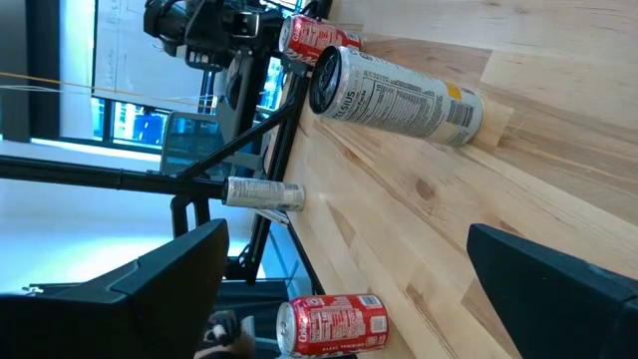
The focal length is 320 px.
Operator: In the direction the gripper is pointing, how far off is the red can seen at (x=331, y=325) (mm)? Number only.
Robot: 175
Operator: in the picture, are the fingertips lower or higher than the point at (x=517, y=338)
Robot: higher
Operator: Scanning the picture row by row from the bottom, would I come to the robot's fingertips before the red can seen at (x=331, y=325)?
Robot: no
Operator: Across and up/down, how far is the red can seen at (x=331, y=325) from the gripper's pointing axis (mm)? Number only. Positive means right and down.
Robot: [-3, +214]
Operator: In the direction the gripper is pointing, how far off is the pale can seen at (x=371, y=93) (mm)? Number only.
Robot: 162
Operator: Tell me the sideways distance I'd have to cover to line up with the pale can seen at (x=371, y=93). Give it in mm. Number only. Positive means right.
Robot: +26
